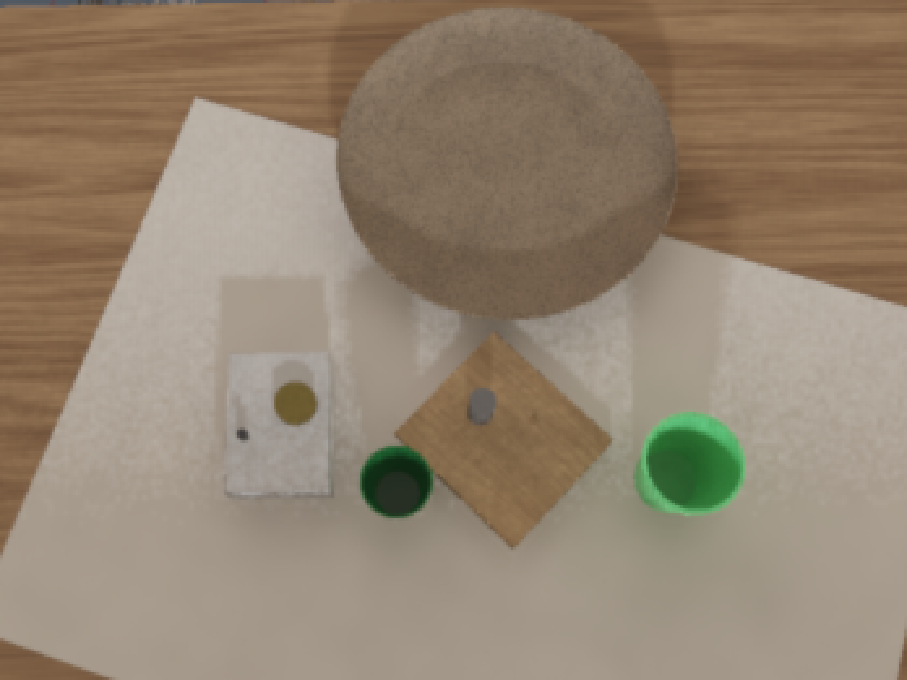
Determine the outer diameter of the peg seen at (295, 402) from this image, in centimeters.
3.1 centimeters

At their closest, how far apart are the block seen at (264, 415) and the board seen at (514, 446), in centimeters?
4.5 centimeters

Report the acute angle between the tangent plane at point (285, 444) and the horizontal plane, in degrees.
0 degrees

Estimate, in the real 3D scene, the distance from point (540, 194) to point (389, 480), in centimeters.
25.5 centimeters

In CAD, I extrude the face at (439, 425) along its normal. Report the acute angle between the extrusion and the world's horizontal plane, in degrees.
90 degrees

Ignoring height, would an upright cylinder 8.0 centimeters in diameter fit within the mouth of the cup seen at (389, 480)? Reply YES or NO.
NO

